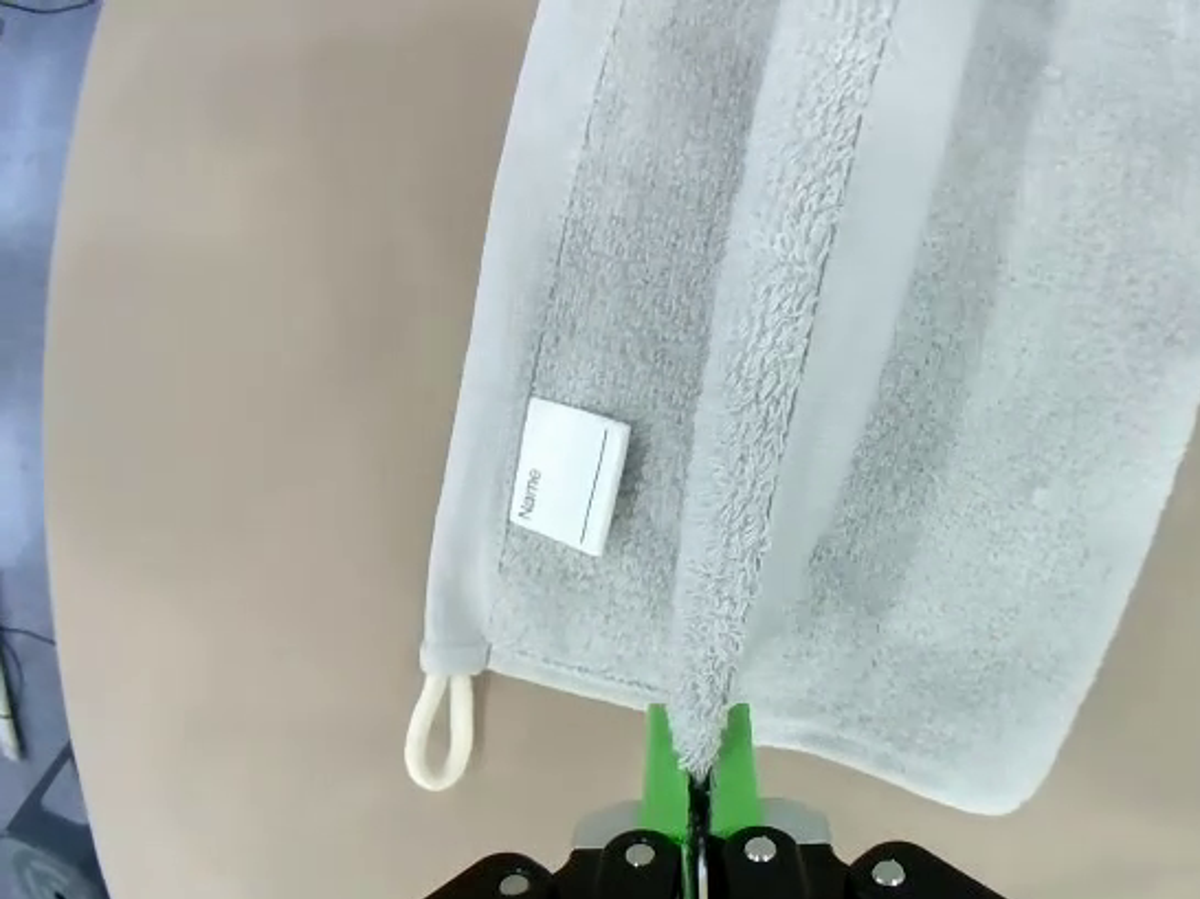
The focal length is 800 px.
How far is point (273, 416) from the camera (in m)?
0.181
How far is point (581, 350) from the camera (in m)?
0.174
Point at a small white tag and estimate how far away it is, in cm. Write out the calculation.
Location: (579, 475)
Endpoints: (551, 539), (582, 409)
Span in pixels = sqrt((582 - 551)**2 + (539 - 409)**2) = 134 px
True span ~ 3.2 cm
Depth = focal length * true span / span in pixels = 800 * 3.2 / 134 = 19.1 cm
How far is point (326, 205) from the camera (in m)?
0.164
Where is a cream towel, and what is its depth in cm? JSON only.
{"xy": [924, 440], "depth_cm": 17.7}
